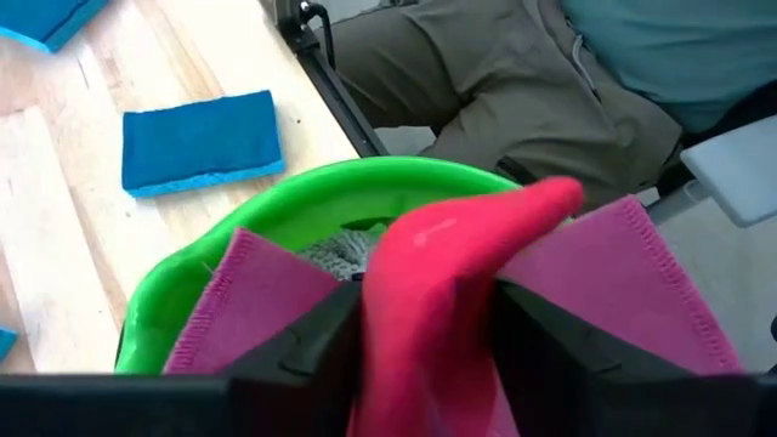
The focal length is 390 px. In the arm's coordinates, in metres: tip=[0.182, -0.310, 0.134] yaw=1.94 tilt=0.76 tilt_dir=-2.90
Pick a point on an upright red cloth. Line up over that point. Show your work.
Upright red cloth: pixel (443, 279)
Where the gripper would land: (428, 290)
Offset right in the picture ≈ -0.003 m
Offset up in the picture ≈ -0.004 m
Picture right, in the arm's axes = (cos(yaw), sin(yaw)) = (cos(1.94), sin(1.94)) = (-0.361, 0.933)
Picture up, in the arm's axes = (-sin(yaw), cos(yaw)) = (-0.933, -0.361)
Move = offset right × picture right + offset up × picture up = -0.003 × (-0.361, 0.933) + (-0.004) × (-0.933, -0.361) = (0.005, -0.001) m
Goal = tip + move = (0.182, -0.310) + (0.005, -0.001) = (0.187, -0.311) m
Length of the move = √(0.005² + (-0.001)²) = 0.005 m
Lined up before the move (within 0.02 m)? 0.005 < 0.02, so yes
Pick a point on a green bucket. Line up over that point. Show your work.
Green bucket: pixel (401, 182)
Where the gripper would land: (428, 290)
Offset right in the picture ≈ -0.005 m
Offset up in the picture ≈ 0.043 m
Picture right, in the arm's axes = (cos(yaw), sin(yaw)) = (cos(1.94), sin(1.94)) = (-0.361, 0.933)
Picture up, in the arm's axes = (-sin(yaw), cos(yaw)) = (-0.933, -0.361)
Move = offset right × picture right + offset up × picture up = -0.005 × (-0.361, 0.933) + 0.043 × (-0.933, -0.361) = (-0.038, -0.020) m
Goal = tip + move = (0.182, -0.310) + (-0.038, -0.020) = (0.144, -0.330) m
Length of the move = √((-0.038)² + (-0.020)²) = 0.043 m
Lined up before the move (within 0.02 m)? 0.043 ≥ 0.02, so no
